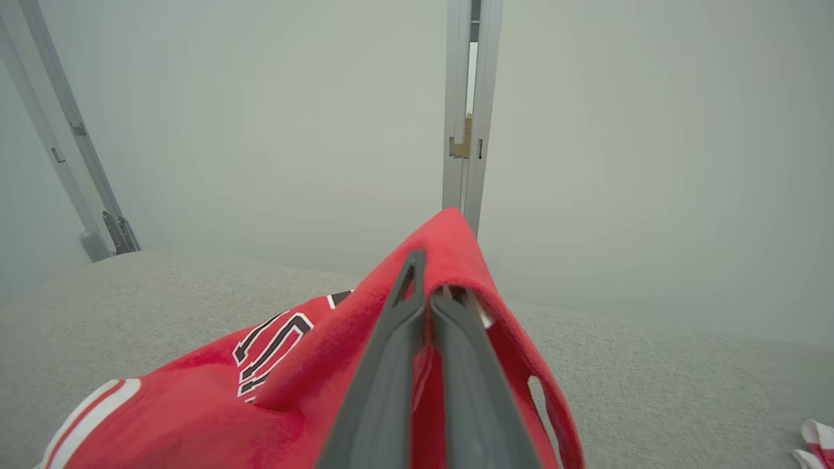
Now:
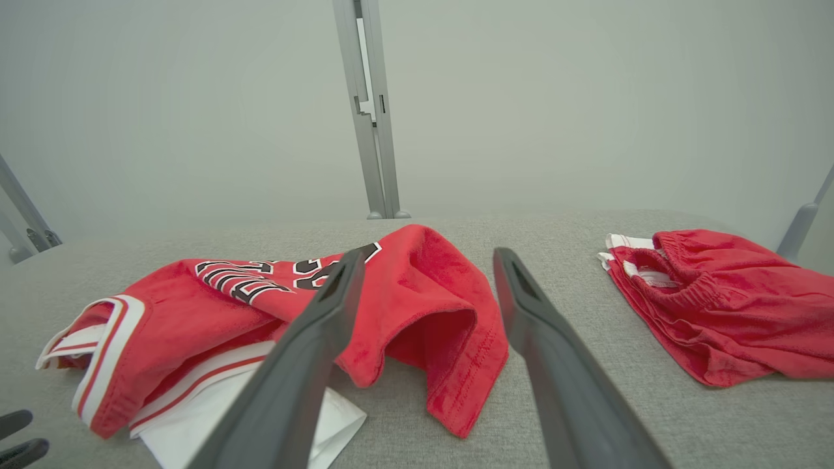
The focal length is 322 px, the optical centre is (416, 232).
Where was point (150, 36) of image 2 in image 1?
[244, 45]
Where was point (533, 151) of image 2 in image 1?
[652, 227]
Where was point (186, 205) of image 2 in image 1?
[251, 217]
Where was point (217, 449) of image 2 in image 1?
on the gripper
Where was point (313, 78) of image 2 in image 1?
[407, 110]
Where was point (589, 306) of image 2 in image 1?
out of view
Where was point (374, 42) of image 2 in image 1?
[484, 79]
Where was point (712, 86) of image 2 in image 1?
out of view
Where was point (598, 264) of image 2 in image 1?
[793, 467]
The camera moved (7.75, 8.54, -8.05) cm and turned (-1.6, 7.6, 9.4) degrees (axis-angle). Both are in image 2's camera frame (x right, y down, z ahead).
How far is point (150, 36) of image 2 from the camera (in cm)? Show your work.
Match in image 1: (244, 45)
Lens distortion: too large to triangulate
Estimated depth ≈ 62.0 cm
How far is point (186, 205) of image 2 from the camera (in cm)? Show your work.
Match in image 1: (251, 217)
Lens distortion: small
With the camera's turn undone = (251, 217) rotated by (1.6, -7.6, -9.4) degrees = (192, 240)
Disparity in y = 240 - 205 = 35 px
Pixels from centre = 240 - 232 = 8 px
Depth = (focal length · move down - pixels from centre · move ahead) / disparity = (322 · 8.54 - 8 · (-8.05)) / 35 = (2749.88 - (-64.4)) / 35 = 2814.28 / 35 = 80.4 cm
